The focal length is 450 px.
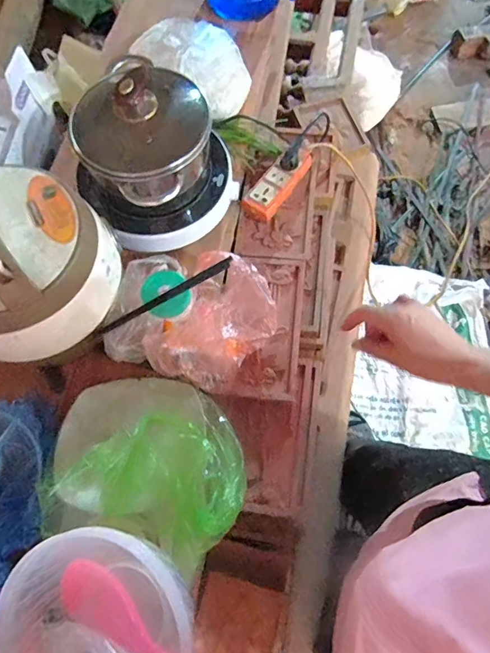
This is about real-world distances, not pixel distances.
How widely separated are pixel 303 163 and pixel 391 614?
73.3cm

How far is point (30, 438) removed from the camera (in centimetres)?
60.5

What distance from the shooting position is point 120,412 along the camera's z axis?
2.150 feet

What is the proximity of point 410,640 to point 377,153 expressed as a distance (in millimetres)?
1807

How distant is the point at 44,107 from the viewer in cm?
84.2

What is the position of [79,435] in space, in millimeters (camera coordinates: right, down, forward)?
(-233, 154, 631)

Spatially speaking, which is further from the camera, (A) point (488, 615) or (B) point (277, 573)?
(B) point (277, 573)

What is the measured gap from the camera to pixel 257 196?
2.645 ft

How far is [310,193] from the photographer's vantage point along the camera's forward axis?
0.846 m

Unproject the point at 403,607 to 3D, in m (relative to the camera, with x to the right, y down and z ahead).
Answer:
(0.101, 0.179, 0.282)

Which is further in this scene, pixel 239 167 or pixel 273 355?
pixel 239 167

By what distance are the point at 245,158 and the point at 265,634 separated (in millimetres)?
813

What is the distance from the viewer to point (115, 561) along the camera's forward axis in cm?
42.8

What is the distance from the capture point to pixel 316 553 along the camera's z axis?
0.775 m

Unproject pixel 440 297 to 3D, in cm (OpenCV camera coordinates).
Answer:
(63.8, -9.4, 145.4)

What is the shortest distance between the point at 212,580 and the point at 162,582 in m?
0.348

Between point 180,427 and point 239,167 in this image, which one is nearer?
point 180,427

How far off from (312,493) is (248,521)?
0.142 m

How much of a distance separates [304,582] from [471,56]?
6.866ft

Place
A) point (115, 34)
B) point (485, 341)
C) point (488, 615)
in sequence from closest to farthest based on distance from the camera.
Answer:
point (488, 615) < point (115, 34) < point (485, 341)

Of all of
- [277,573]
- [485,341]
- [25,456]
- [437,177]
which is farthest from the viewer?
[437,177]

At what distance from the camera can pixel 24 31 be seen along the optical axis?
1894 mm

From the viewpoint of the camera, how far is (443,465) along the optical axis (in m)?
0.601
